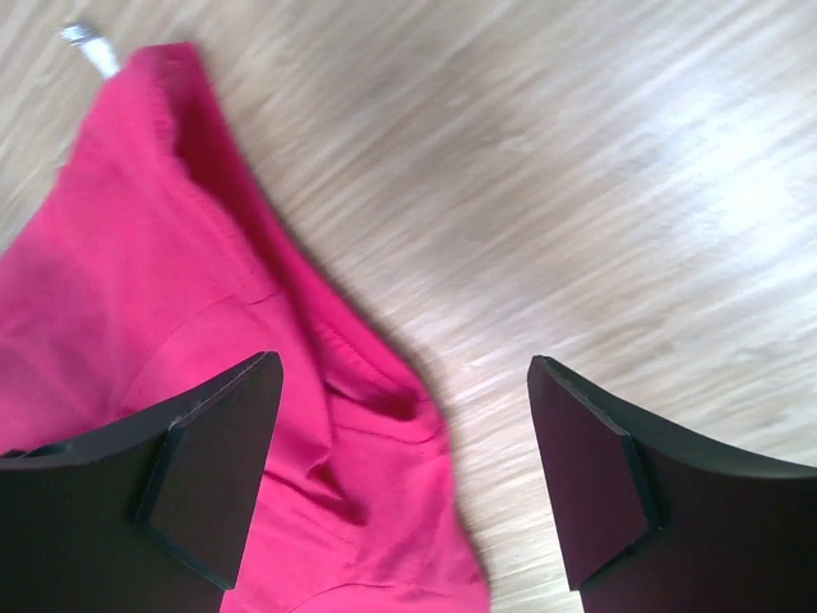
- From the camera's view, to which side is the small white scrap at x=81, y=35 displaced from the gripper, right or left? Answer in JSON.
- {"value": "left"}
- A gripper heading camera-left to come level with the small white scrap at x=81, y=35 halts here. Which error is this, overshot or stopped short? Answer in JSON.
- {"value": "stopped short"}
